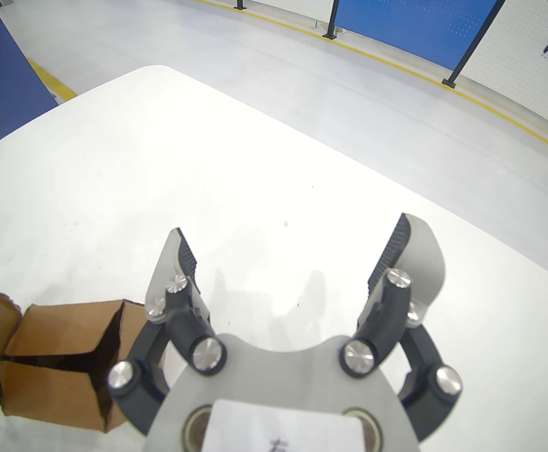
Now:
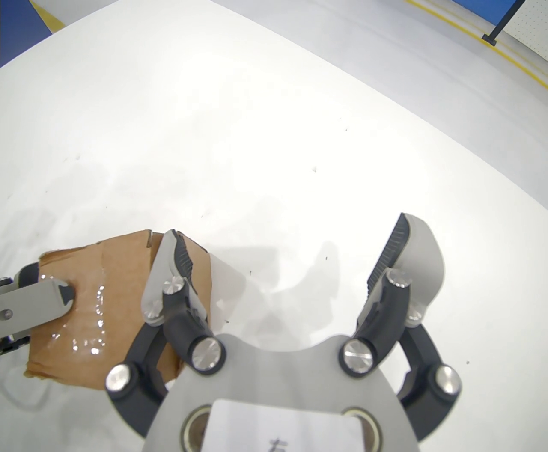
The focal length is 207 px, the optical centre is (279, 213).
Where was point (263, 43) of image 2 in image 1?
[239, 116]
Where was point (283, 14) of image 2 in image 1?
[264, 75]
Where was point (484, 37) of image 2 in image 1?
[444, 81]
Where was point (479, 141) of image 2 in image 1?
[450, 174]
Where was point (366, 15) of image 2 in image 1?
[337, 72]
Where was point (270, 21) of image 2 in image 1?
[253, 82]
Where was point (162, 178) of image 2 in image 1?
[149, 239]
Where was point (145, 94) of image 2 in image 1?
[137, 164]
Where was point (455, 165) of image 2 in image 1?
[410, 212]
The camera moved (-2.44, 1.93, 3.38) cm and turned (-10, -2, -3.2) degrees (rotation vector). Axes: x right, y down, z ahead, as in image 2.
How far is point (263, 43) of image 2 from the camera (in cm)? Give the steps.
In image 1: (239, 116)
Lens distortion: too large to triangulate
Depth by eye ≈ 33.8 cm
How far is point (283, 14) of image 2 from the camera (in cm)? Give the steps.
In image 1: (264, 75)
Lens distortion: too large to triangulate
Depth by eye ≈ 155.9 cm
